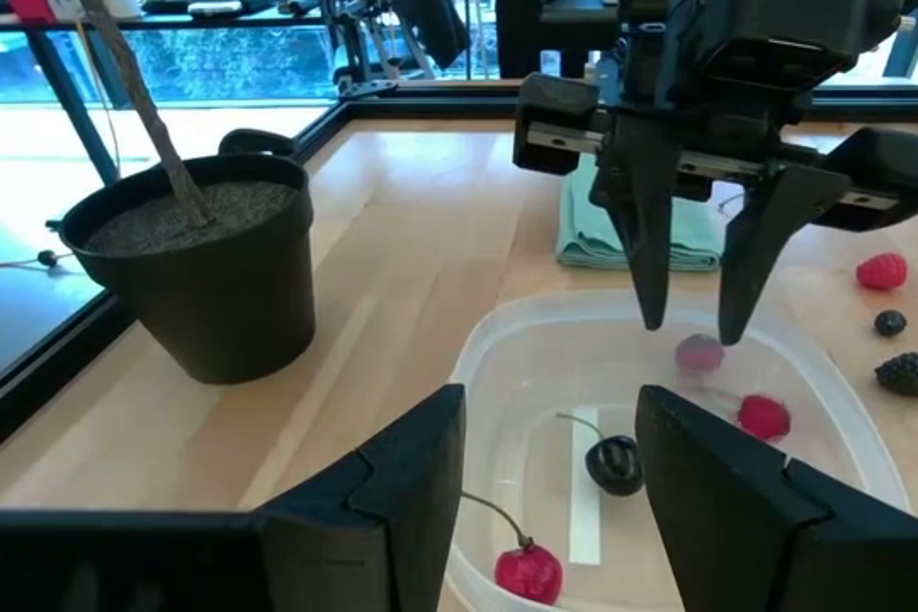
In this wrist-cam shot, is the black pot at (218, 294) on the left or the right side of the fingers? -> That's left.
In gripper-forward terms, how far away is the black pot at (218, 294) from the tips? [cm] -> Looks like 15.5 cm.
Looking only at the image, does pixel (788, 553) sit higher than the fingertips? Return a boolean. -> False.
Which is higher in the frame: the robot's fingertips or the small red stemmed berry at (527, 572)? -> In the frame, the robot's fingertips appear higher than the small red stemmed berry at (527, 572).
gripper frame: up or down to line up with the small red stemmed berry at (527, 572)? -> You'd move down.
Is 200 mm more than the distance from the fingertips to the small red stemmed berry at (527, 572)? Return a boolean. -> True
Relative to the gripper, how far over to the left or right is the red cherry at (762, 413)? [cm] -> About 11.0 cm right, I think.
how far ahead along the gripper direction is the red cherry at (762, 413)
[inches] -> Still 5.0 in.
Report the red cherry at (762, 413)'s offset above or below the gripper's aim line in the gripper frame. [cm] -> Move 7.5 cm down.
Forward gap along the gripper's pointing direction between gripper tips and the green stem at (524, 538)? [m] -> Around 0.076 m forward.
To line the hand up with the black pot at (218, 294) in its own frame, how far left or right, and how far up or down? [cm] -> Go 14.8 cm left and 2.7 cm down.
